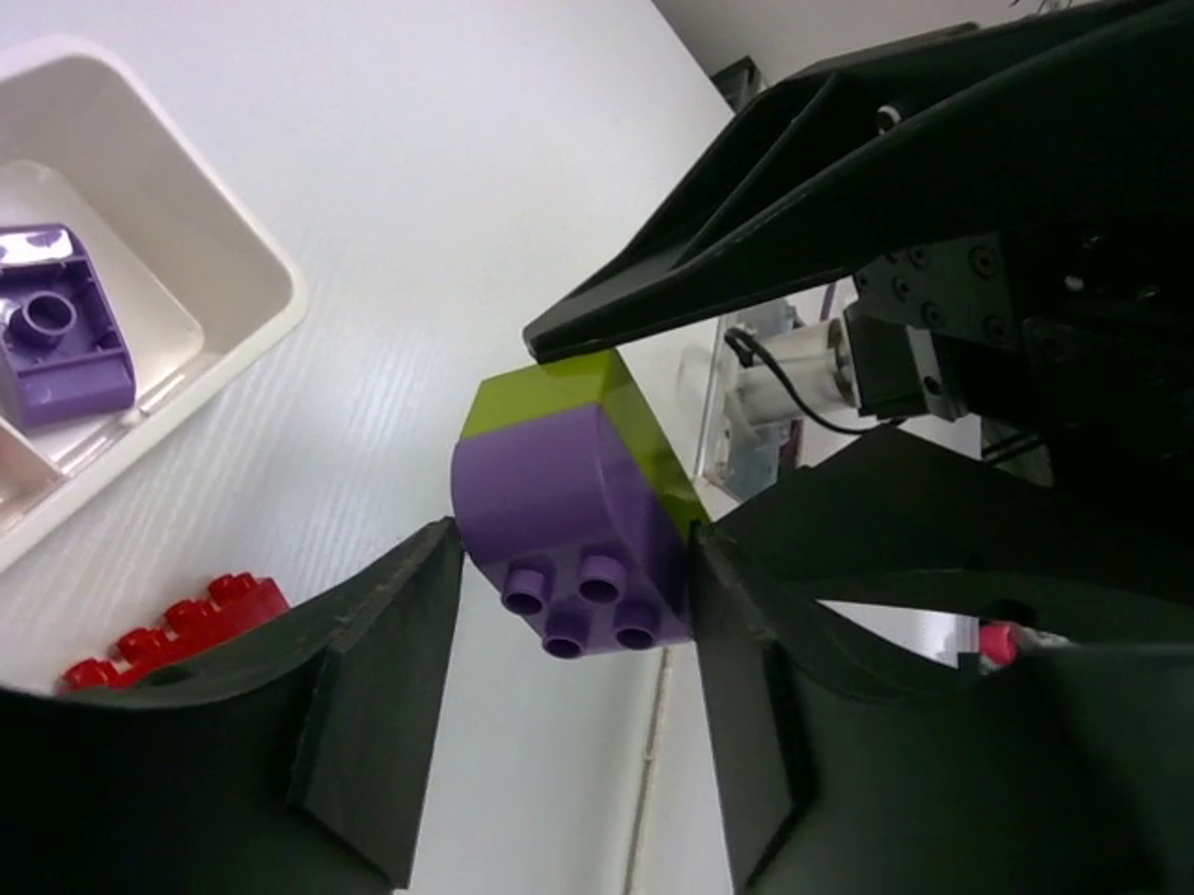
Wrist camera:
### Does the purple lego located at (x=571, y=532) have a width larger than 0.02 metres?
Yes

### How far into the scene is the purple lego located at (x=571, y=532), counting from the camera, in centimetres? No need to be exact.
The depth is 13 centimetres.

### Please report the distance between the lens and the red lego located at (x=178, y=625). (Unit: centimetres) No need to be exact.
The camera is 24 centimetres from the red lego located at (x=178, y=625).

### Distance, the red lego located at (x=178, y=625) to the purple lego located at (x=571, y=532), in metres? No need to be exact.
Somewhere around 0.18 metres.

